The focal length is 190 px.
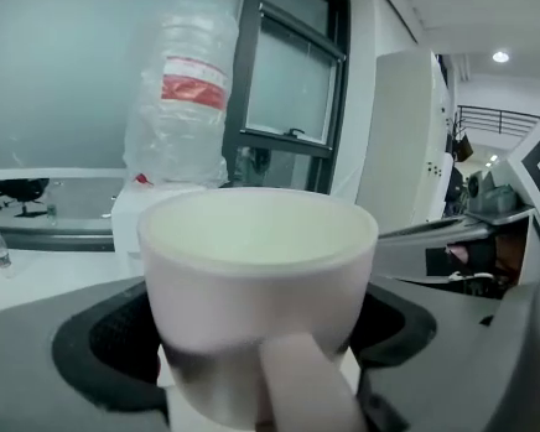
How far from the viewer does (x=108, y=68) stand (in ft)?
1.61

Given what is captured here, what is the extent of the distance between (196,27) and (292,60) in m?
1.03

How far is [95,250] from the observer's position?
2.398 feet

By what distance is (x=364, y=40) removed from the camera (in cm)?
99.7

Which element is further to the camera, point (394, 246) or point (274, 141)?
point (274, 141)

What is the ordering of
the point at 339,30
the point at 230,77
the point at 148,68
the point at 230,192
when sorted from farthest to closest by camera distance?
the point at 339,30
the point at 230,77
the point at 148,68
the point at 230,192

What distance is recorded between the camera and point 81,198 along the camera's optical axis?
67.2 centimetres

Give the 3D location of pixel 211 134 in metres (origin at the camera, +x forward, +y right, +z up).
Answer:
(0.397, -0.138, 0.191)

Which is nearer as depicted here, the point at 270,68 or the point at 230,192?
the point at 230,192

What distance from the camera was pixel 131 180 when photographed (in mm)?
379

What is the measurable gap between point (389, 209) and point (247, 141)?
3.338ft

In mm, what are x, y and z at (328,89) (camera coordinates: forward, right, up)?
(1259, 492, 988)

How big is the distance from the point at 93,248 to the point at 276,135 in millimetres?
1217

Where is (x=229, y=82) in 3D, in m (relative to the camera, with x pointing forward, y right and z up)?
(0.405, -0.102, 0.349)

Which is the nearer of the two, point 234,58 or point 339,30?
point 234,58

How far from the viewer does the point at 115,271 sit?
68.7 centimetres

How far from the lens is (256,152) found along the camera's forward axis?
1213 millimetres

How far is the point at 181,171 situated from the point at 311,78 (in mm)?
1267

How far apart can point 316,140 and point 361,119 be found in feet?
1.23

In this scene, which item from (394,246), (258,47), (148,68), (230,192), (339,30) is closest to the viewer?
(230,192)

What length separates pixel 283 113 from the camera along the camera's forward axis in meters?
1.11

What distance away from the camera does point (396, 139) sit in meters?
1.04

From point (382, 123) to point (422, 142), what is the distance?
315mm
